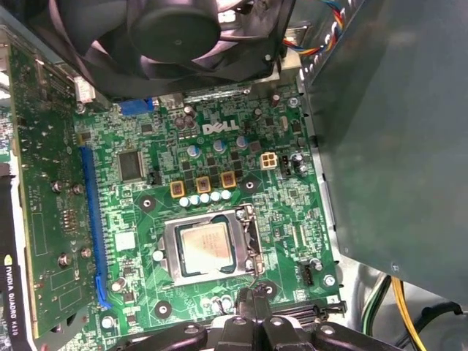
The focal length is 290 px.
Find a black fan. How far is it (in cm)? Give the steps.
Location: (135, 47)
Edges: (55, 50), (278, 50)
Apparent span = 278 - 55 = 223 px
Physical span ≈ 9.7 cm
Depth = focal length * physical span / apparent span = 290 * 9.7 / 223 = 12.6 cm
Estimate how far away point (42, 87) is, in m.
0.167
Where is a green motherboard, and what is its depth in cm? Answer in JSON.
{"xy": [202, 210], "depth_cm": 20.9}
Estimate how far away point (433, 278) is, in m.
0.114
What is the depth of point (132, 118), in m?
0.215
